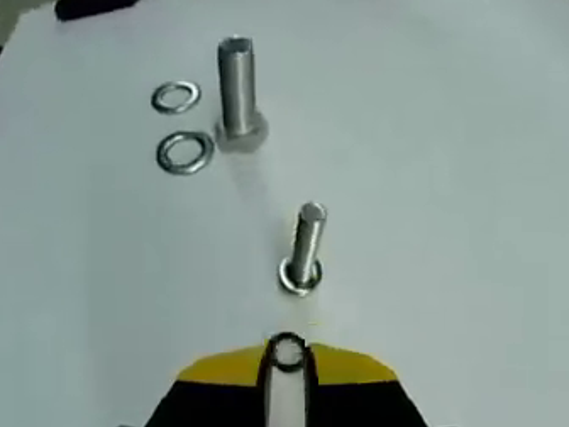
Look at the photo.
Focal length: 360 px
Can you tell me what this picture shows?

A gripper with yellow and black parts points toward metal bolts and ring-shaped washers on a pale white surface.

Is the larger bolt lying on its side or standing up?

Standing upright on its head

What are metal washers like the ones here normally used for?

They are placed under a bolt head or nut to spread the load and help keep the joint tight.

Compute the depth of the point at (x=424, y=149) in camera coordinates.

216 mm

How far from the camera would you say the white table at pixel (x=522, y=207) is?

193 mm

Depth of the small threaded stud at pixel (x=305, y=244) from the viewer?

128 mm

Roughly how far is the point at (x=34, y=302) from the point at (x=305, y=185) in the actual scene?

161 mm

